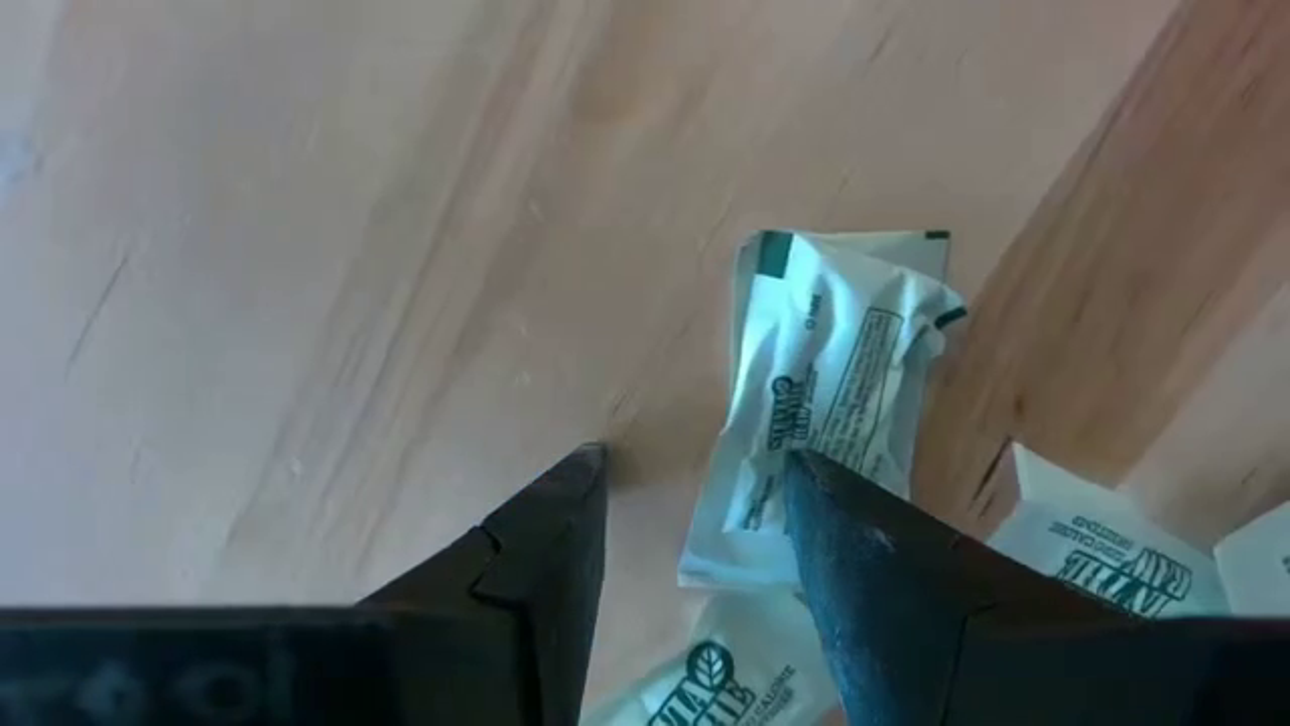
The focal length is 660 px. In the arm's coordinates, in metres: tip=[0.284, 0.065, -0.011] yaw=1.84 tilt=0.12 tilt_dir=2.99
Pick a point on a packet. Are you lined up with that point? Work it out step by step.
Packet: pixel (756, 436)
Where the gripper would land: (710, 483)
Offset right in the image ≈ 0.006 m
Offset up in the image ≈ 0.013 m
Image right, in the arm's axes = (cos(yaw), sin(yaw)) = (cos(1.84), sin(1.84)) = (-0.266, 0.964)
Image up, in the arm's axes = (-sin(yaw), cos(yaw)) = (-0.964, -0.266)
Move = offset right × image right + offset up × image up = 0.006 × (-0.266, 0.964) + 0.013 × (-0.964, -0.266) = (-0.014, 0.002) m
Target = tip + move = (0.284, 0.065) + (-0.014, 0.002) = (0.270, 0.067) m
Distance to move = √((-0.014)² + 0.002²) = 0.014 m
Lined up (within 0.02 m)? 0.014 < 0.02, so yes
